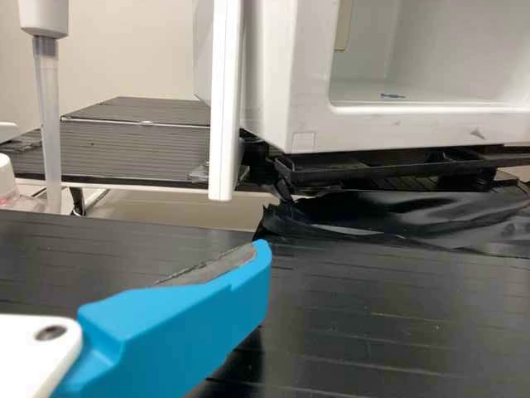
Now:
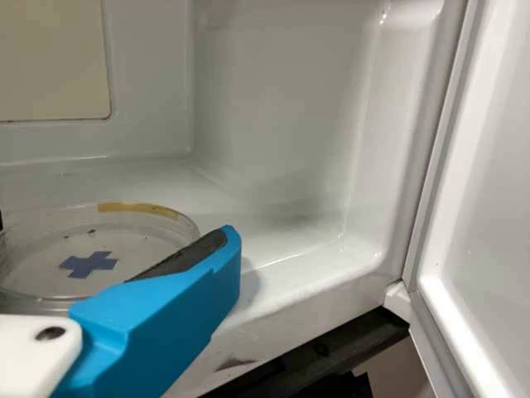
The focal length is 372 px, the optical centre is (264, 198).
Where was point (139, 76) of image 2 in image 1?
[363, 24]
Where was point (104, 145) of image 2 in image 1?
[335, 68]
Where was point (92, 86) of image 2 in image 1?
[338, 28]
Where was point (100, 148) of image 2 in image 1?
[333, 69]
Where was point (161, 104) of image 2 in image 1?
[371, 43]
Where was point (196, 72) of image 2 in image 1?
[396, 23]
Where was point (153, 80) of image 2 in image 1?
[370, 27]
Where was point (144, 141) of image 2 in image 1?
[356, 68]
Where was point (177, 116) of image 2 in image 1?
[379, 53]
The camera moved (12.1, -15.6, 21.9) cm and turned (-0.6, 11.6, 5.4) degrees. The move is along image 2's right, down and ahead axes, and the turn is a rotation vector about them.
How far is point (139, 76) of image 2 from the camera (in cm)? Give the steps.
Match in image 1: (363, 24)
Lens distortion: small
With the camera's turn undone = (363, 24) rotated by (0.6, -11.6, -5.4) degrees = (269, 19)
Shift in x = 269 - 139 = 130 px
Pixels from centre = 269 - 264 = 5 px
Depth = (focal length × move right - pixels from centre × move ahead) / shift = (372 × 12.1 - 5 × 21.9) / 130 = (4501.2 - 109.5) / 130 = 4391.7 / 130 = 33.8 cm
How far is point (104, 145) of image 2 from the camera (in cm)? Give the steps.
Match in image 1: (335, 68)
Lens distortion: small
With the camera's turn undone = (335, 68) rotated by (0.6, -11.6, -5.4) degrees = (247, 63)
Shift in x = 247 - 104 = 143 px
Pixels from centre = 247 - 264 = -17 px
Depth = (focal length × move right - pixels from centre × move ahead) / shift = (372 × 12.1 - (-17) × 21.9) / 143 = (4501.2 - (-372.3)) / 143 = 4873.5 / 143 = 34.1 cm
